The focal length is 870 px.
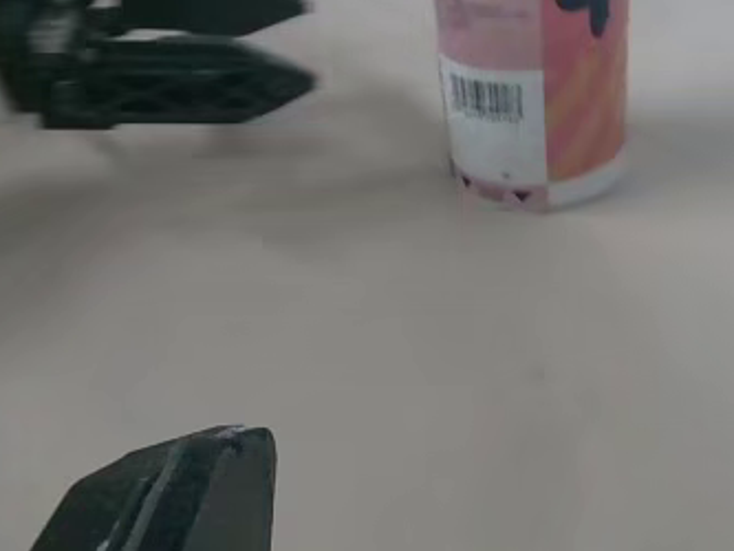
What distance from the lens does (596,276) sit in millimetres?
264

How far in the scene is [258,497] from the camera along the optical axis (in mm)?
94

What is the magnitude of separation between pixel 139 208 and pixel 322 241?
0.077 meters

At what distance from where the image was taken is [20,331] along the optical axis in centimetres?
28.4

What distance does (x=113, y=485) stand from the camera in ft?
0.246

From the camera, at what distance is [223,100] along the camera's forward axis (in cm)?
32.4

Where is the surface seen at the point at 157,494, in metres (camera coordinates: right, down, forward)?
(-0.018, 0.019, 0.074)

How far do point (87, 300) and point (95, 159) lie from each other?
0.308 feet

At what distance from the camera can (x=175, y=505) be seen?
7.2 centimetres

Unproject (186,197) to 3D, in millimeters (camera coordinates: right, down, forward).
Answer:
(-66, -28, 335)

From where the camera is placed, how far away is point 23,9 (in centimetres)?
30.7

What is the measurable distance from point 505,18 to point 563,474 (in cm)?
13.7

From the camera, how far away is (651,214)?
0.939 feet

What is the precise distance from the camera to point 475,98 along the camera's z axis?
0.282m

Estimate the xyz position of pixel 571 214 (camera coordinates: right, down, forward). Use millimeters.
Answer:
(70, -21, 292)
